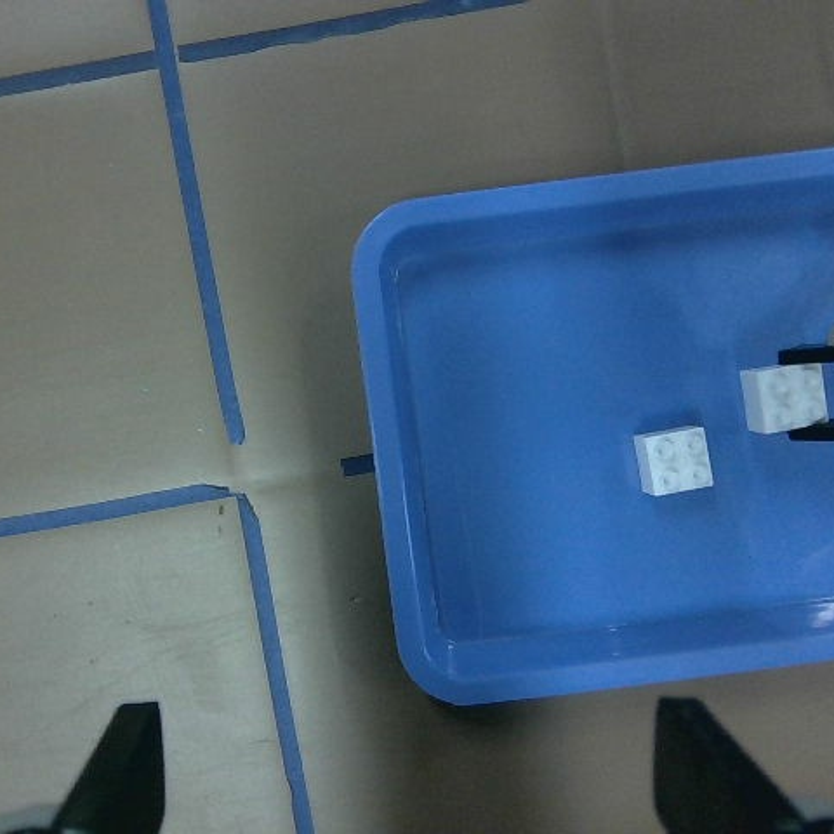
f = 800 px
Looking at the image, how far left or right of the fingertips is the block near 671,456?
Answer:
15.8 cm right
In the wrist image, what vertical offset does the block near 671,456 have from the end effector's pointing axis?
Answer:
1.0 cm up
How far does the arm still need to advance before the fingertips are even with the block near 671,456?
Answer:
26.9 cm
